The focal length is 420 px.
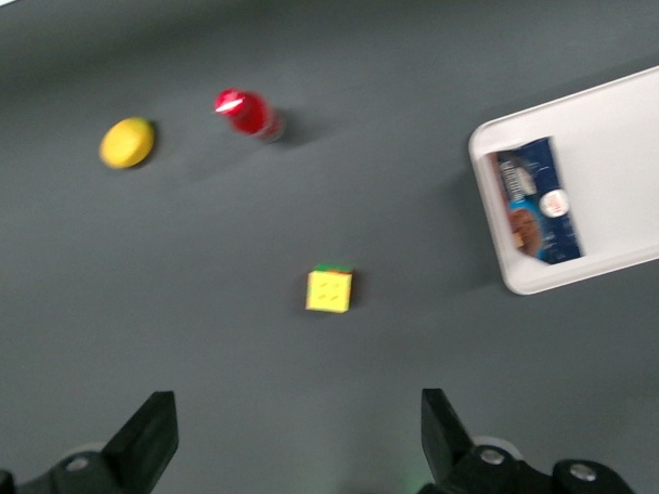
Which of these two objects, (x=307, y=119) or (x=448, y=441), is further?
(x=307, y=119)

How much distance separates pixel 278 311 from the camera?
60.4 cm

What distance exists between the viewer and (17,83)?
590 mm

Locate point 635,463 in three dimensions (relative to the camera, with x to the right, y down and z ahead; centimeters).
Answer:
(43.1, 30.5, 58.7)

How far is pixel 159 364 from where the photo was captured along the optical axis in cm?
62.0

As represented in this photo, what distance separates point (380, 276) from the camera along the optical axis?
58.6 centimetres

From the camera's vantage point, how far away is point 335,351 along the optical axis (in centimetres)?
60.7

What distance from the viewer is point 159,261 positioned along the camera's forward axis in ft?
1.979

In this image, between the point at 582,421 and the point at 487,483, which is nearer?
the point at 487,483

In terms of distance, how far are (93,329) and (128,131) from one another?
295 mm

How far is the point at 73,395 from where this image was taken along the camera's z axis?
62.9 cm

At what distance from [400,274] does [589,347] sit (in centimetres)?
27.7

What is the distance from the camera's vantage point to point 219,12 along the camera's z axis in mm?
565

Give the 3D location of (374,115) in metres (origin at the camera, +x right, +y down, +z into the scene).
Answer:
(0.059, -0.174, 0.558)

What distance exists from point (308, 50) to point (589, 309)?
510mm

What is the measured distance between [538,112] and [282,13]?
13.91 inches

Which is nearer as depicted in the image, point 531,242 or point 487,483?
point 487,483

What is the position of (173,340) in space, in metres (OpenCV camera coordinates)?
(-0.230, 0.139, 0.615)

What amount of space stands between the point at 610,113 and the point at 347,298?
0.399 metres

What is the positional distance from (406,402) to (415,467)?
10.4 cm

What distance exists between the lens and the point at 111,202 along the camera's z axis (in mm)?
598
